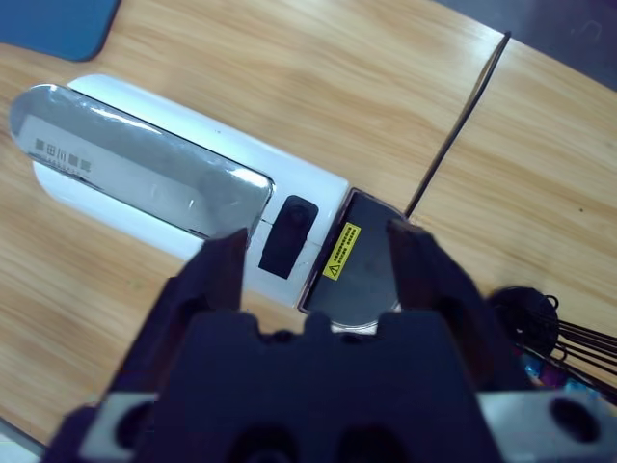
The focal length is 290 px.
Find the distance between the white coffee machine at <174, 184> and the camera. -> approximately 16.9 cm
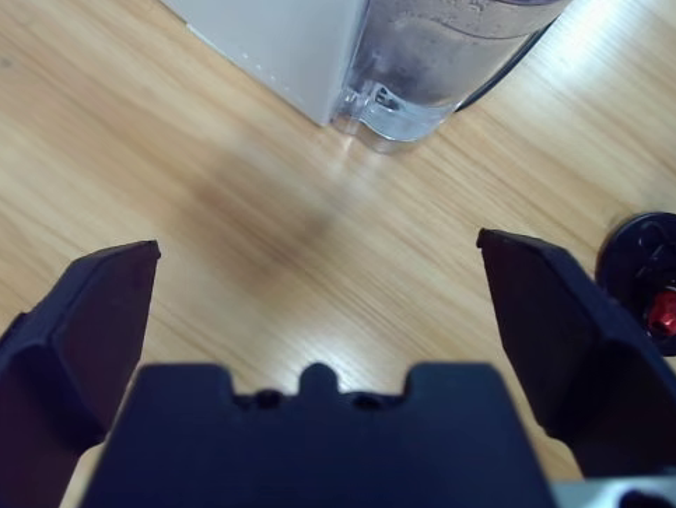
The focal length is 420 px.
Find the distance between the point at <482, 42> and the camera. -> approximately 17.8 cm
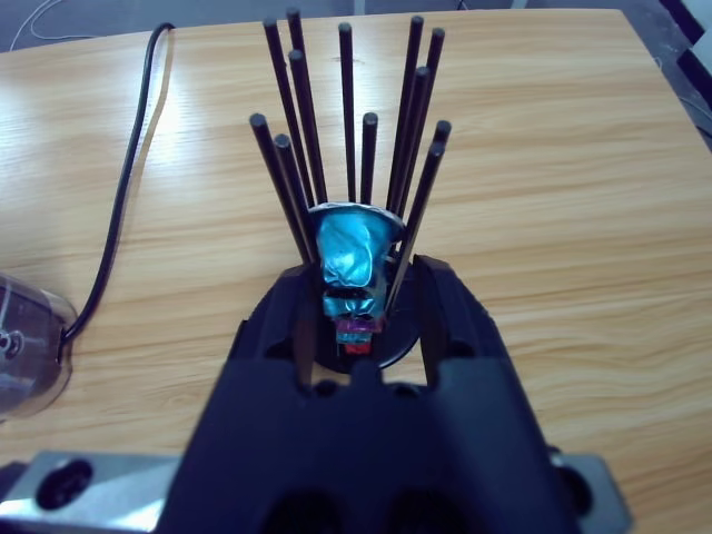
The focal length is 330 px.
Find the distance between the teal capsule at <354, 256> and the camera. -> approximately 10.2 cm
